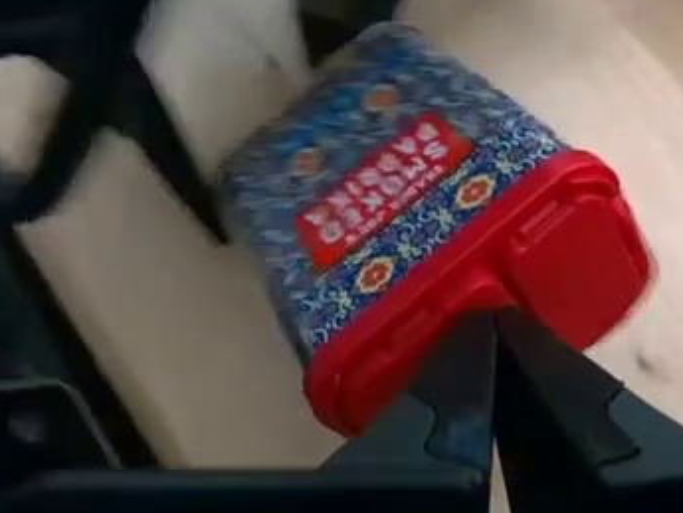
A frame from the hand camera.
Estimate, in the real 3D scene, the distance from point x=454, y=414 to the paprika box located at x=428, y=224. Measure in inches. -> 1.9 in
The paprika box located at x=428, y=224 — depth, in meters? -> 0.110 m
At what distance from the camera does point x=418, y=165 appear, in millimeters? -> 119 mm
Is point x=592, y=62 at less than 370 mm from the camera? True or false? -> true
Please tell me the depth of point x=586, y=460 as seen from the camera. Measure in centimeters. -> 5.8 cm
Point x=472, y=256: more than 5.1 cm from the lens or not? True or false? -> true
